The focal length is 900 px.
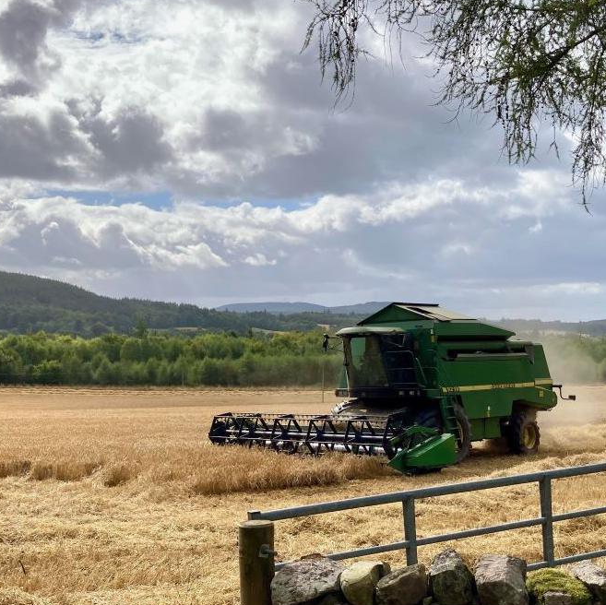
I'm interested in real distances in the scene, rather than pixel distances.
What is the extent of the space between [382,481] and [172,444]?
18.7 feet

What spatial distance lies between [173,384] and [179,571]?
5581 cm

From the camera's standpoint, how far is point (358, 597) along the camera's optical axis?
157 inches

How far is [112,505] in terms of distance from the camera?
1275 centimetres

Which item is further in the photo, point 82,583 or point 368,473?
point 368,473

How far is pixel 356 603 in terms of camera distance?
4002 mm

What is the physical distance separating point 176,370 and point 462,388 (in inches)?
1908

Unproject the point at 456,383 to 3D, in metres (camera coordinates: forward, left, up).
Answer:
(17.69, -3.04, -1.60)

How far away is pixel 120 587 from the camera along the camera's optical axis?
26.6 feet

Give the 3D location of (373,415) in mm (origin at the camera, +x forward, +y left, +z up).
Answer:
(17125, -1343, -2163)

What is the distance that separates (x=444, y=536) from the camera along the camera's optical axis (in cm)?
517

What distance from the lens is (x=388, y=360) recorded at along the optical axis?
17.8 m

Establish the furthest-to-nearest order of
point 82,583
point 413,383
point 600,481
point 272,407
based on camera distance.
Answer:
point 272,407 > point 413,383 > point 600,481 > point 82,583

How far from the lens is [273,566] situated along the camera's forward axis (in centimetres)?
420

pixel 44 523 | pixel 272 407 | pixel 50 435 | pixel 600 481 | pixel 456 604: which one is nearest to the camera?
pixel 456 604

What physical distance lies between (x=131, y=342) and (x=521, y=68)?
243 feet

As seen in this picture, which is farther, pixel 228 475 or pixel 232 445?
pixel 232 445

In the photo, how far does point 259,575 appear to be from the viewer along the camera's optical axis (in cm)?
415

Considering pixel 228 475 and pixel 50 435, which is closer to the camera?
pixel 228 475

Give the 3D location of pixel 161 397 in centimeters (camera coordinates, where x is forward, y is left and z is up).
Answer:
(4993, 782, -530)

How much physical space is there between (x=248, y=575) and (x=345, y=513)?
746cm

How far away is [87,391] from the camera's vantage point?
56.4 m

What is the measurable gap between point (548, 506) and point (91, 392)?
52266 millimetres
